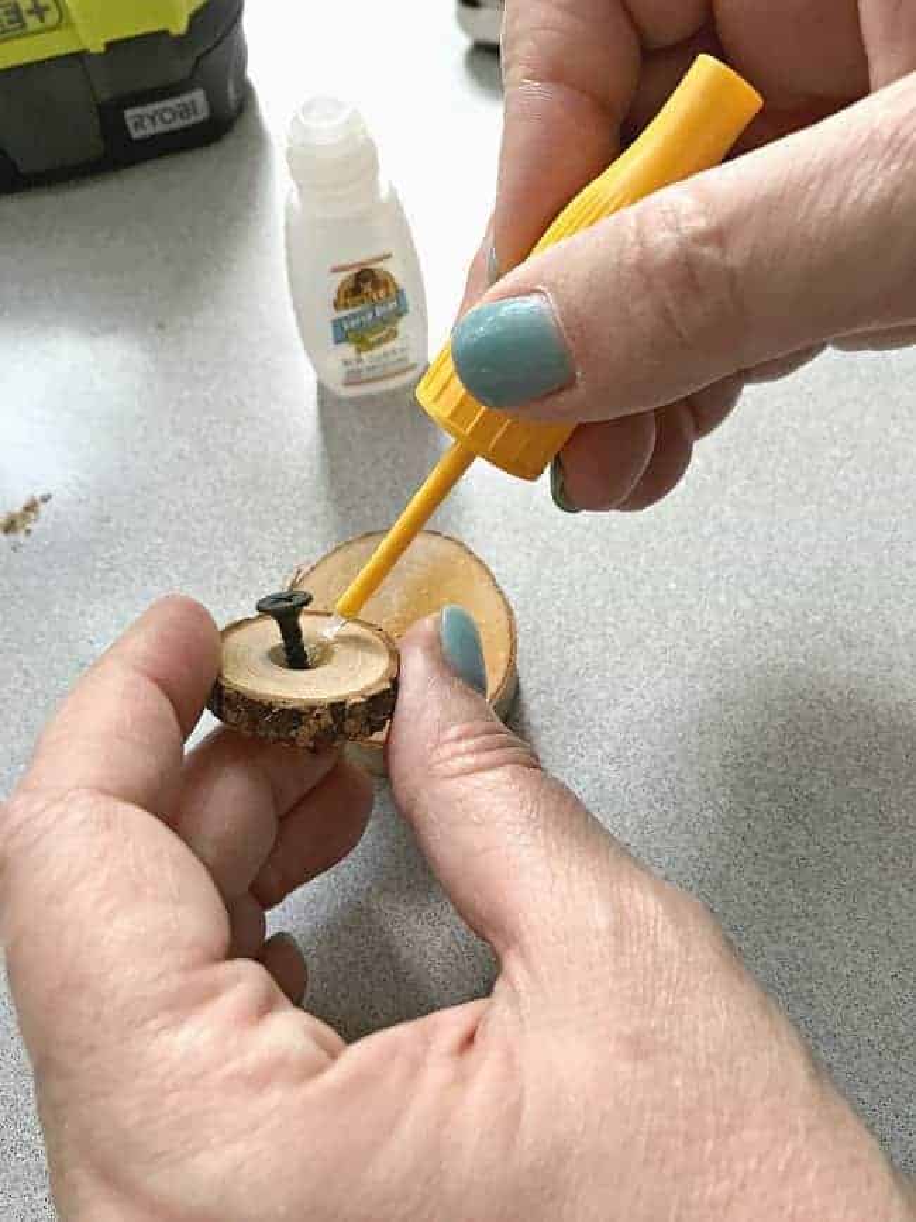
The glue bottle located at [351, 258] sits 13.1 inches from the camera.
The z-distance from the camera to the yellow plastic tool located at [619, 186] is 9.5 inches.
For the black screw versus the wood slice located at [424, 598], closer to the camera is the black screw.
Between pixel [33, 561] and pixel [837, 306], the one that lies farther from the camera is pixel [33, 561].
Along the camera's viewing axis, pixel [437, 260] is 14.9 inches out.
